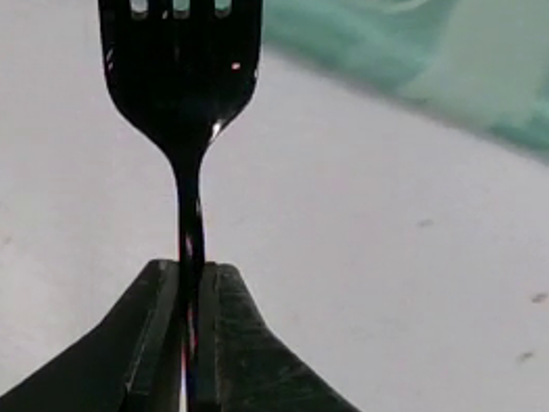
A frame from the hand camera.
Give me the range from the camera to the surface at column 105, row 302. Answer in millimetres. 258
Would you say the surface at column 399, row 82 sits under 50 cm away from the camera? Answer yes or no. yes
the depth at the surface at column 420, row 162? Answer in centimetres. 28.5
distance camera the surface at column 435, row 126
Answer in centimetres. 28.3
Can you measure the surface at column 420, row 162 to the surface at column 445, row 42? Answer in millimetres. 44
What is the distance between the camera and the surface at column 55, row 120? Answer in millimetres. 230
